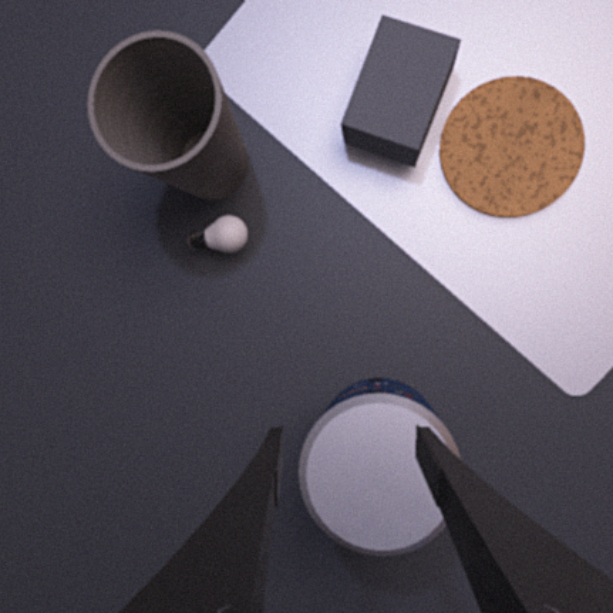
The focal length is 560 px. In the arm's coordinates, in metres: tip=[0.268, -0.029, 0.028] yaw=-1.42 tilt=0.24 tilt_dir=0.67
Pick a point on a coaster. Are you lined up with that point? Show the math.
Coaster: pixel (512, 147)
Where the gripper would land: (361, 399)
Gap right in the picture ≈ 0.089 m
Gap up in the picture ≈ 0.145 m
Picture right, in the arm's axes = (cos(yaw), sin(yaw)) = (cos(-1.42), sin(-1.42)) = (0.150, -0.989)
Picture up, in the arm's axes = (-sin(yaw), cos(yaw)) = (0.989, 0.150)
Move = gap right × picture right + gap up × picture up = 0.089 × (0.150, -0.989) + 0.145 × (0.989, 0.150) = (0.157, -0.066) m
New position = tip + move = (0.268, -0.029) + (0.157, -0.066) = (0.425, -0.095) m
Distance to move = √(0.157² + (-0.066)²) = 0.170 m
Lined up (within 0.02 m)? 0.170 ≥ 0.02, so no
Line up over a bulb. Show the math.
Bulb: pixel (221, 235)
Where the gripper would land: (361, 399)
Gap right in the picture ≈ -0.090 m
Gap up in the picture ≈ 0.093 m
Picture right, in the arm's axes = (cos(yaw), sin(yaw)) = (cos(-1.42), sin(-1.42)) = (0.150, -0.989)
Picture up, in the arm's axes = (-sin(yaw), cos(yaw)) = (0.989, 0.150)
Move = gap right × picture right + gap up × picture up = -0.090 × (0.150, -0.989) + 0.093 × (0.989, 0.150) = (0.078, 0.103) m
New position = tip + move = (0.268, -0.029) + (0.078, 0.103) = (0.346, 0.074) m
Distance to move = √(0.078² + 0.103²) = 0.129 m
Lined up before moving (within 0.02 m)? 0.129 ≥ 0.02, so no
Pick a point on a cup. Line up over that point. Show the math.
Cup: pixel (168, 115)
Where the gripper would land: (361, 399)
Gap right in the picture ≈ -0.118 m
Gap up in the picture ≈ 0.162 m
Picture right, in the arm's axes = (cos(yaw), sin(yaw)) = (cos(-1.42), sin(-1.42)) = (0.150, -0.989)
Picture up, in the arm's axes = (-sin(yaw), cos(yaw)) = (0.989, 0.150)
Move = gap right × picture right + gap up × picture up = -0.118 × (0.150, -0.989) + 0.162 × (0.989, 0.150) = (0.143, 0.141) m
New position = tip + move = (0.268, -0.029) + (0.143, 0.141) = (0.411, 0.112) m
Distance to move = √(0.143² + 0.141²) = 0.201 m
Lined up before moving (within 0.02 m)? 0.201 ≥ 0.02, so no
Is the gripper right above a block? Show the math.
Block: pixel (398, 90)
Where the gripper would land: (361, 399)
Gap right in the picture ≈ 0.019 m
Gap up in the picture ≈ 0.171 m
Picture right, in the arm's axes = (cos(yaw), sin(yaw)) = (cos(-1.42), sin(-1.42)) = (0.150, -0.989)
Picture up, in the arm's axes = (-sin(yaw), cos(yaw)) = (0.989, 0.150)
Move = gap right × picture right + gap up × picture up = 0.019 × (0.150, -0.989) + 0.171 × (0.989, 0.150) = (0.172, 0.007) m
New position = tip + move = (0.268, -0.029) + (0.172, 0.007) = (0.440, -0.022) m
Distance to move = √(0.172² + 0.007²) = 0.172 m
Lined up (within 0.02 m)? 0.172 ≥ 0.02, so no
